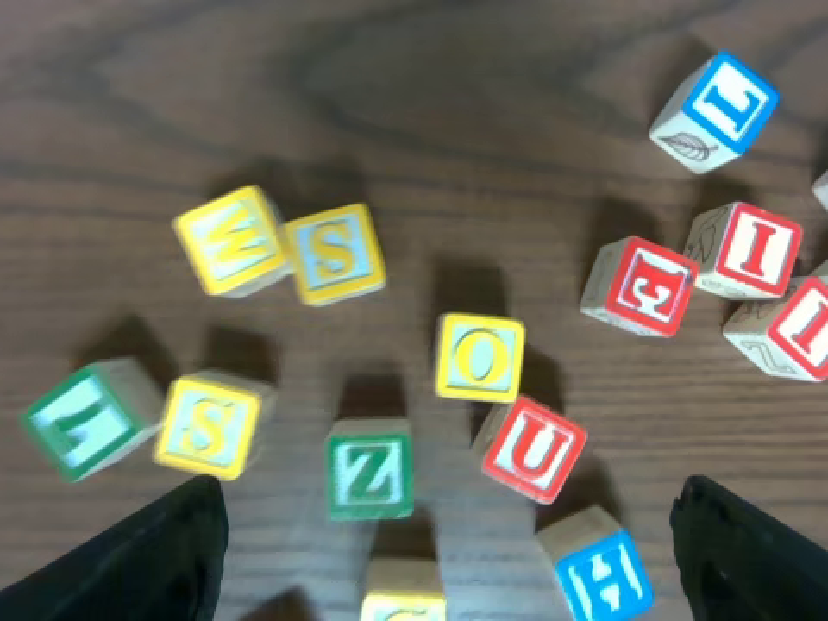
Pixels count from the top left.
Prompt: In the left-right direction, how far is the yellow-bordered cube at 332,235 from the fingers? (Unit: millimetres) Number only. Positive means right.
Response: -40

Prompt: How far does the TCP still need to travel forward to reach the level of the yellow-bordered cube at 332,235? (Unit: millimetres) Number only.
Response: 119

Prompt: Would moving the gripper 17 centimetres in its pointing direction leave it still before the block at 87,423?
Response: no

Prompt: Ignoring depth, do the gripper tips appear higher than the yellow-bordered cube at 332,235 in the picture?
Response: no

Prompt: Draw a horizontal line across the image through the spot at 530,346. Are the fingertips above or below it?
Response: below

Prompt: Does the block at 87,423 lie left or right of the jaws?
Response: left

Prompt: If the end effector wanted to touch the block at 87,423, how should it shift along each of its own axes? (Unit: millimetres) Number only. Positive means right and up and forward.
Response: (-121, -45, 82)

